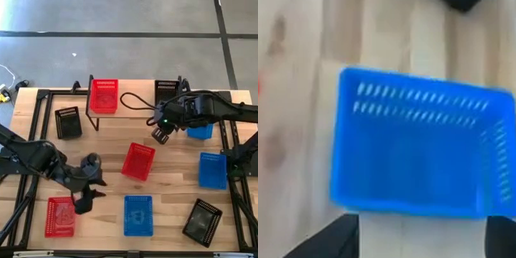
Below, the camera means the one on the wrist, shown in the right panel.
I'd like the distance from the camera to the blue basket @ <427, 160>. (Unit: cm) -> about 38.9 centimeters
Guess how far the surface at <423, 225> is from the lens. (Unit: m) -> about 0.361 meters
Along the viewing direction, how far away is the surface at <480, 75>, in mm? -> about 451 millimeters
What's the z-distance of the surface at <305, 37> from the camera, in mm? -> about 423 millimeters
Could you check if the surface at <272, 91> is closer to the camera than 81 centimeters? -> yes
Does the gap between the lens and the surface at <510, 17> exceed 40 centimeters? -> yes
